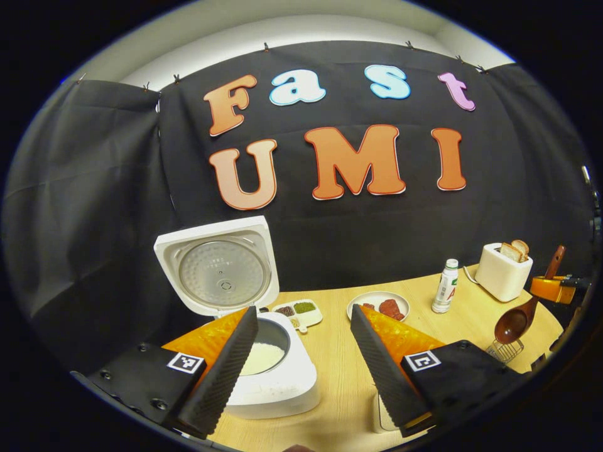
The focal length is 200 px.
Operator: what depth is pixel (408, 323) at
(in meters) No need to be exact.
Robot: 0.47
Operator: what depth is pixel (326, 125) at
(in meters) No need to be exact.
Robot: 0.70
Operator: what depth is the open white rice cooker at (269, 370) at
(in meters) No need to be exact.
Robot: 0.25
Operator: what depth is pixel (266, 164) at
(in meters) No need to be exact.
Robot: 0.81
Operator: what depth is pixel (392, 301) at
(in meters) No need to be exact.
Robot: 0.58
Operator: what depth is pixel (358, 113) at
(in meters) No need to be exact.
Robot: 0.65
